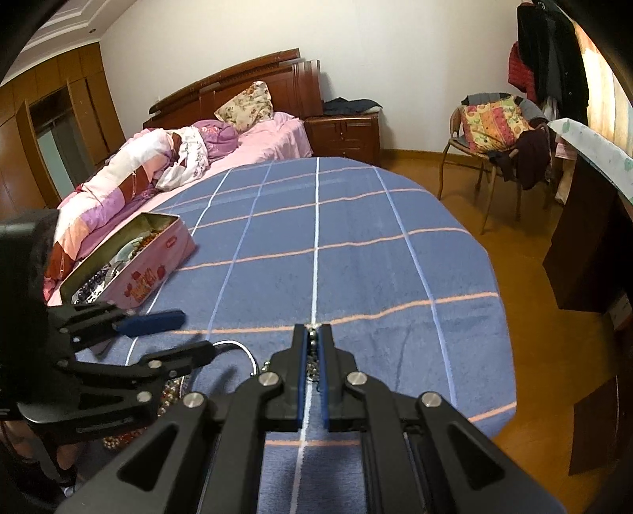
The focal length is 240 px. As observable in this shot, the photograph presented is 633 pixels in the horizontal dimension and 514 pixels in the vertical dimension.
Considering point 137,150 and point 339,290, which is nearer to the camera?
point 339,290

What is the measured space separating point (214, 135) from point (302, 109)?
79.3 cm

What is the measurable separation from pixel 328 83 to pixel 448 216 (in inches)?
78.12

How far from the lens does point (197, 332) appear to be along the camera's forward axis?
0.647ft

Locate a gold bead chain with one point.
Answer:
(312, 342)

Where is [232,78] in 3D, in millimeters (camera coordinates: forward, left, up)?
(1520, 656, 1642)

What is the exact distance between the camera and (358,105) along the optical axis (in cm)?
148.3

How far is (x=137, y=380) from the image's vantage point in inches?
3.79

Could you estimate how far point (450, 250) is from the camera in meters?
0.200

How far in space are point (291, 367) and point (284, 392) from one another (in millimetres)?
13

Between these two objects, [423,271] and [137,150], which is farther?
[137,150]

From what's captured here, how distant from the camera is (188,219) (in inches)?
14.05

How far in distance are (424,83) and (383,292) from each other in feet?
6.826

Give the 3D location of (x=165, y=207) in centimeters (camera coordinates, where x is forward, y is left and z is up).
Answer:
(41.5, 28.5, 12.6)

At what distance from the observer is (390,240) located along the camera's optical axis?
22.9 cm

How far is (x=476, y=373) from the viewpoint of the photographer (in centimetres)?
11.8

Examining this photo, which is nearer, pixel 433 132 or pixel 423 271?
pixel 423 271

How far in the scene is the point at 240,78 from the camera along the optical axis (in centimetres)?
149.2
